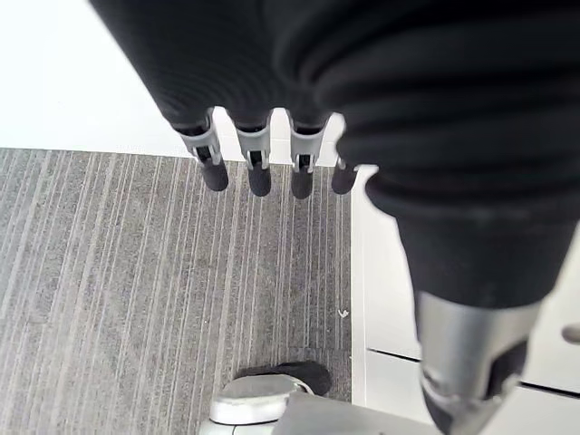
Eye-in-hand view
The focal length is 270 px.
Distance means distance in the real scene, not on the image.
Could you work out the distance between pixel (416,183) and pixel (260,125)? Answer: about 9.4 centimeters
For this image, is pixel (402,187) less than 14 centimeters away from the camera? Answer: yes
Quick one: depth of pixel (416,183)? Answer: about 6.5 centimeters
